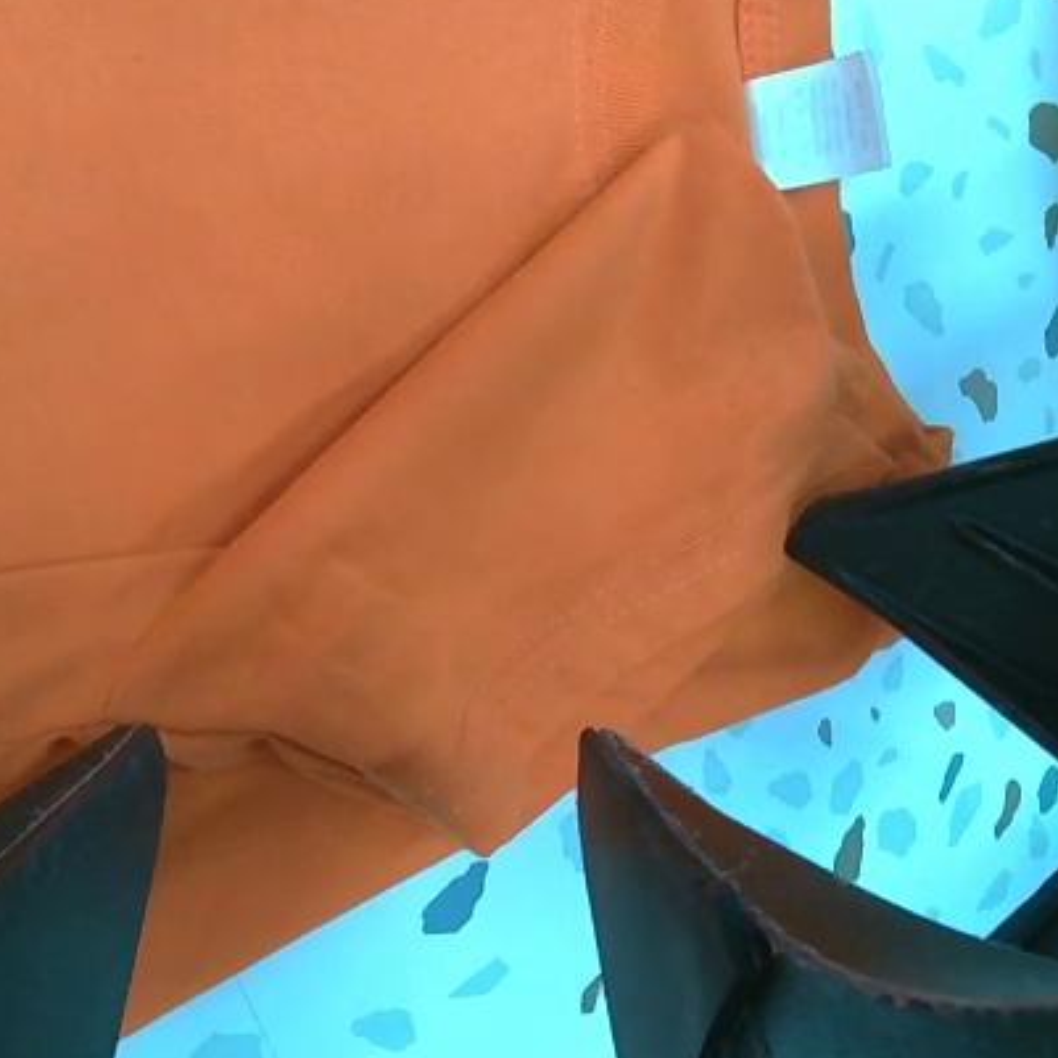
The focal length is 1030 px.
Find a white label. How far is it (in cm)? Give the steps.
Location: (819, 130)
Edges: (804, 71), (832, 181)
Apparent span = √((832 − 804)² + (181 − 71)²) = 114 px
Real span ≈ 2.5 cm
Depth = focal length × real span / apparent span = 1030 × 2.5 / 114 = 22.6 cm
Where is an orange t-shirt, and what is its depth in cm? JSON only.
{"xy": [304, 354], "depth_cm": 19.0}
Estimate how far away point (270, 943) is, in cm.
19.8
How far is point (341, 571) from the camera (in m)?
0.177
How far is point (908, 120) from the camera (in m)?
0.267
